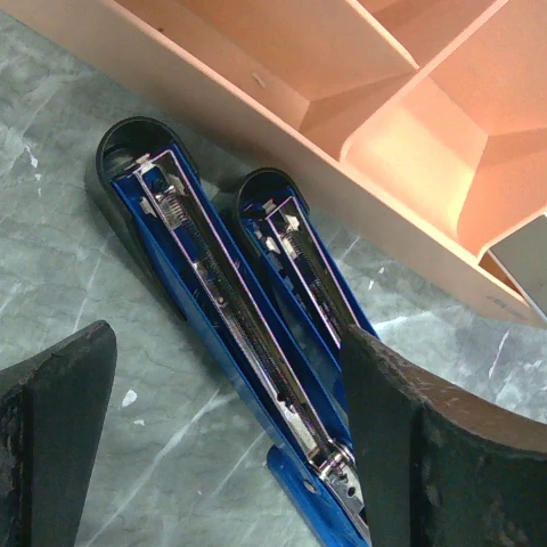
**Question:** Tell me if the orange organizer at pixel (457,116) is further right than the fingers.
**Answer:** Yes

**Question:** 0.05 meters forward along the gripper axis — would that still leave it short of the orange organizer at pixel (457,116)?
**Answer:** Yes

